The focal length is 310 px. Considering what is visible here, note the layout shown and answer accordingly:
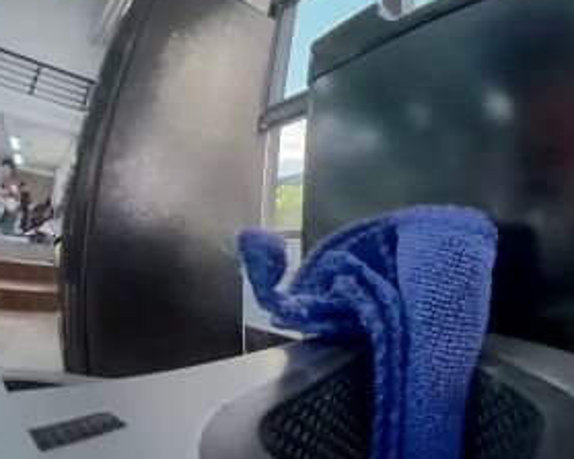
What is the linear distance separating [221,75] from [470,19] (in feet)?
2.669

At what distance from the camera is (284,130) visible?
170.3 cm

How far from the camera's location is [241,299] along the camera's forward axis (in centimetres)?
85.1

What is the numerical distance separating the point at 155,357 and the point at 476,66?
2.659 ft

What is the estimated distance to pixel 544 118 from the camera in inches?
2.86

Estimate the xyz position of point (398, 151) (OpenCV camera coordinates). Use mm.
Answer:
(45, -33, 122)

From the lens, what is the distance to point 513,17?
0.076m

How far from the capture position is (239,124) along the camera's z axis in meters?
0.840

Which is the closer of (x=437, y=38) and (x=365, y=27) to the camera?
(x=437, y=38)

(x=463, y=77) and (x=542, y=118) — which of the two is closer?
(x=542, y=118)

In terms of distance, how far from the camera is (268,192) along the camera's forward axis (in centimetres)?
176.6

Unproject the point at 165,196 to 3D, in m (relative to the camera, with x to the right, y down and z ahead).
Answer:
(-0.277, -0.068, 0.735)

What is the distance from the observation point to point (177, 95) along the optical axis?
2.405 feet

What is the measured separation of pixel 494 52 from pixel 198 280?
77.9cm

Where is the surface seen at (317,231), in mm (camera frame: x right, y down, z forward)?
(15, 1, 161)

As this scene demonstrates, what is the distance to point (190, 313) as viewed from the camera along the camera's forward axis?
77.2cm

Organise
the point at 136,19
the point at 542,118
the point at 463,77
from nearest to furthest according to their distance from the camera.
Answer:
the point at 542,118, the point at 463,77, the point at 136,19

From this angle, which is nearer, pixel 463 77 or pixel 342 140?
pixel 463 77

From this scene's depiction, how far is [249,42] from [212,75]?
16.9cm

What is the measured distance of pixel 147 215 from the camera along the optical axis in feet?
2.337

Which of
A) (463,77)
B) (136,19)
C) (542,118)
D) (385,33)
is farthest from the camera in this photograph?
(136,19)

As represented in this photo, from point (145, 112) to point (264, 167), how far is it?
110.2cm

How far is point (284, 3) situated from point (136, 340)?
194.5cm
